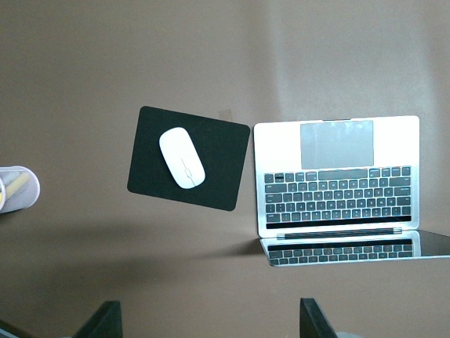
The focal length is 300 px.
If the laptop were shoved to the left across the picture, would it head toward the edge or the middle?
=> the middle
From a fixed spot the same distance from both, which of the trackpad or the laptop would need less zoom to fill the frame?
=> the laptop
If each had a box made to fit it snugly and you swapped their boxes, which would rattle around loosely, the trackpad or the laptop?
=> the trackpad
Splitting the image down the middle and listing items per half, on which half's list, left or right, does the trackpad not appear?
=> left
